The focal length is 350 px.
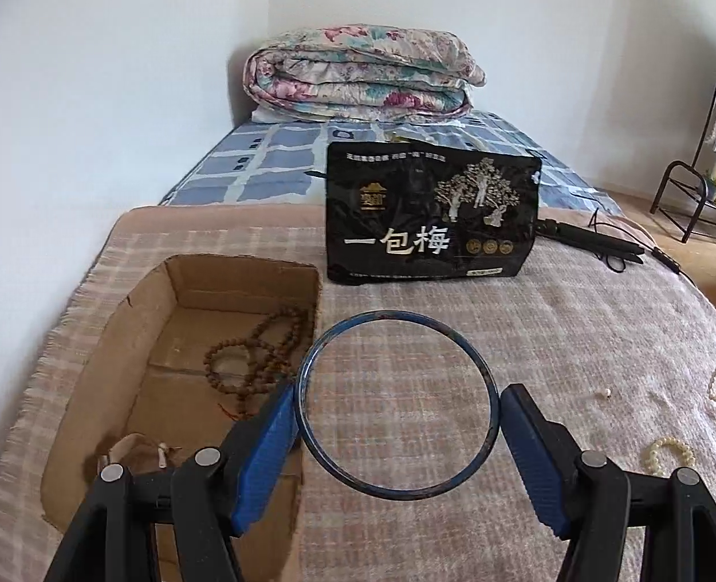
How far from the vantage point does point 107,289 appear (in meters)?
0.360

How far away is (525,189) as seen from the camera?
35.0 cm

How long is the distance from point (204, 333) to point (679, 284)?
0.692 meters

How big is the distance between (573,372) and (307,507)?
267 mm

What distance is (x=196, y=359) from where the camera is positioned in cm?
28.8

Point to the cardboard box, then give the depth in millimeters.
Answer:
(110, 347), 233 millimeters

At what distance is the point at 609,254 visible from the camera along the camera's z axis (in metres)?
0.457

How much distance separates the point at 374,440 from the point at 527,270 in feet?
0.992

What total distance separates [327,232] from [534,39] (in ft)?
5.218

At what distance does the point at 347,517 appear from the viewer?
0.200 meters

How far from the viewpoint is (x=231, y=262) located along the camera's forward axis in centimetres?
31.0

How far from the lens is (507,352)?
1.023 feet

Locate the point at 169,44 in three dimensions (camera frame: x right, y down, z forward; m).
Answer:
(-0.388, -0.478, 0.493)

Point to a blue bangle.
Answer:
(397, 330)

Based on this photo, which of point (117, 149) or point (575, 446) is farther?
point (117, 149)

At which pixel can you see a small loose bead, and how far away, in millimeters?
(604,392), 267 millimeters

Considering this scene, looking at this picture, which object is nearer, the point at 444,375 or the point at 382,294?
the point at 444,375

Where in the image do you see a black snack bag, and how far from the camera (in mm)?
(431,210), 352 mm

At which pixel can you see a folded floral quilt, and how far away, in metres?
(362, 73), 0.920 metres

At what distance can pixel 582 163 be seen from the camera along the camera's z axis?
5.130 feet

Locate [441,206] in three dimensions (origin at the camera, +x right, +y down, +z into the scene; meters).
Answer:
(0.086, -0.088, 0.352)

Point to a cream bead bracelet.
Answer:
[669, 451]

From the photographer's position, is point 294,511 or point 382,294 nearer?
point 294,511
